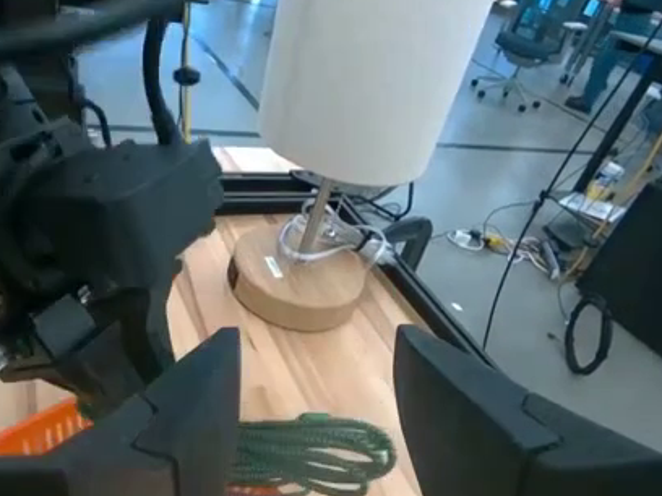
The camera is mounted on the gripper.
(1) I'm the arm. In my wrist camera, how far is the orange basket at [57, 423] above or below where I'm pointing?
(a) 16.6 centimeters up
(b) 16.6 centimeters down
Solution: (b)
(2) From the wrist cam's point of view, where is the white lamp shade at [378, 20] relative to the gripper's aim, horizontally and vertically?
(a) 6.0 centimeters left and 8.1 centimeters up
(b) 6.0 centimeters right and 8.1 centimeters down
(c) 6.0 centimeters right and 8.1 centimeters up
(d) 6.0 centimeters left and 8.1 centimeters down
Solution: (c)
(3) left or right of the jaws: the orange basket at [57, 423]
(a) right
(b) left
Solution: (b)
(4) How far ahead along the tool axis is the white lamp shade from the TCP?
(a) 28.9 centimeters
(b) 48.1 centimeters
(c) 17.3 centimeters
Solution: (a)
(5) Does the TCP fall short of the orange basket at [57, 423] after 10 centimeters along its heading?
(a) Yes
(b) No
Solution: (a)
